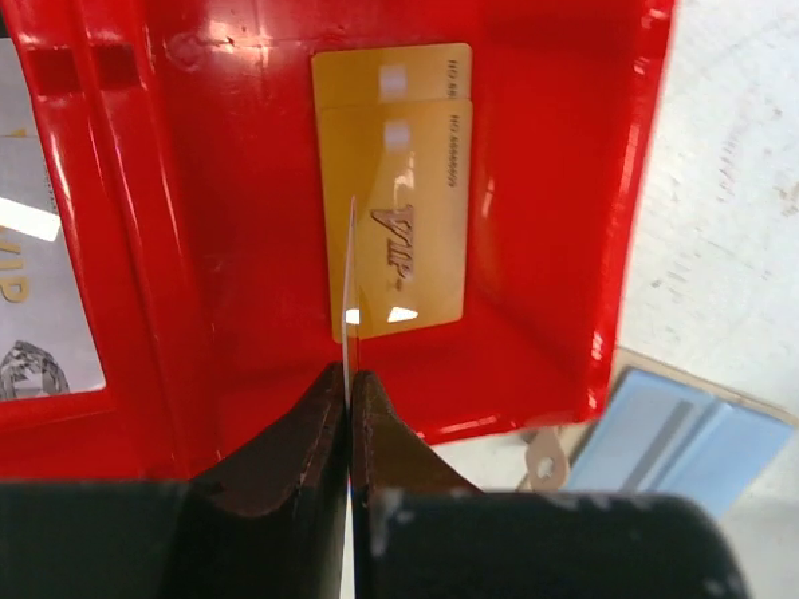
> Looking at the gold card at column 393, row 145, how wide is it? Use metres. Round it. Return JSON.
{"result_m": 0.05}
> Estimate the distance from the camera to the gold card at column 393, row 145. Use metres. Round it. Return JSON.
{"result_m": 0.20}
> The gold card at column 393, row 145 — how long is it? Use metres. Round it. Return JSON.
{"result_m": 0.08}
